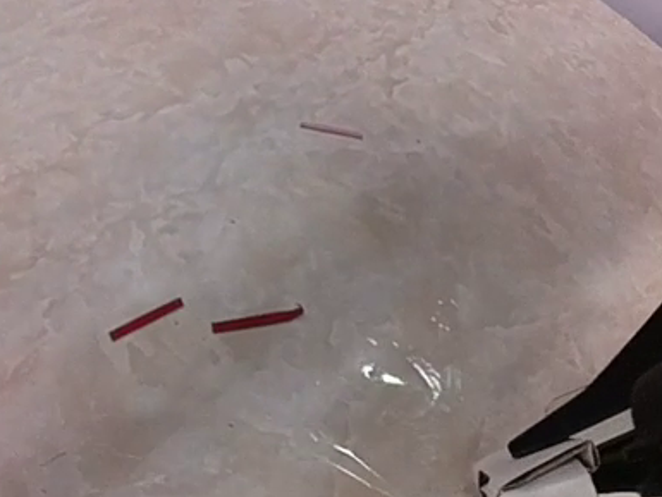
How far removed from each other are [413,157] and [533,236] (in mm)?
81

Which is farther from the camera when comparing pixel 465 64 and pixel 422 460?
pixel 465 64

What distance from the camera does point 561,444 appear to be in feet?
0.516

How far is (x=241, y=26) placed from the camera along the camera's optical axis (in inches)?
15.39

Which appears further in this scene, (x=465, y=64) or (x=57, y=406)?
(x=465, y=64)

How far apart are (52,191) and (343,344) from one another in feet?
0.539

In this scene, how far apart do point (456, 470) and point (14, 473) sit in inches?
7.04

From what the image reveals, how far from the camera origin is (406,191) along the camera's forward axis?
32.3 centimetres

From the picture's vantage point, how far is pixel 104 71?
0.344m

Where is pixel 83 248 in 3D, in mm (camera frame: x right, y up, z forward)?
(-116, 1, 269)

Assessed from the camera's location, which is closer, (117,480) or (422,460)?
(117,480)

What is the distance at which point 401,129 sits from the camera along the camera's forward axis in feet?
1.157

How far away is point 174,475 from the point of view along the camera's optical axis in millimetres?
216

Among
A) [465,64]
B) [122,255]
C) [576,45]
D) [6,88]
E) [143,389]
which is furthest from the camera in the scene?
[576,45]

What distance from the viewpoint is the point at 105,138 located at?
1.022 feet

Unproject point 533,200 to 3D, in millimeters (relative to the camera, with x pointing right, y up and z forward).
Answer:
(117, 29, 338)

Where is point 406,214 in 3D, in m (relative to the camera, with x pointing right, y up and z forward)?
(0.039, 0.018, 0.313)

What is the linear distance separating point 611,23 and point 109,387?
1.730 ft

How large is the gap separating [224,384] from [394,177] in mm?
149

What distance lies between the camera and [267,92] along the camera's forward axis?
0.353m

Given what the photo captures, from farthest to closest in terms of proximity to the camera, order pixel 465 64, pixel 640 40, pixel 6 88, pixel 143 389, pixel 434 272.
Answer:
pixel 640 40 > pixel 465 64 > pixel 6 88 > pixel 434 272 > pixel 143 389

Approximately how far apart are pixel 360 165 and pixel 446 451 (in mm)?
160

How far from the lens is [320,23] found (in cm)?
40.8
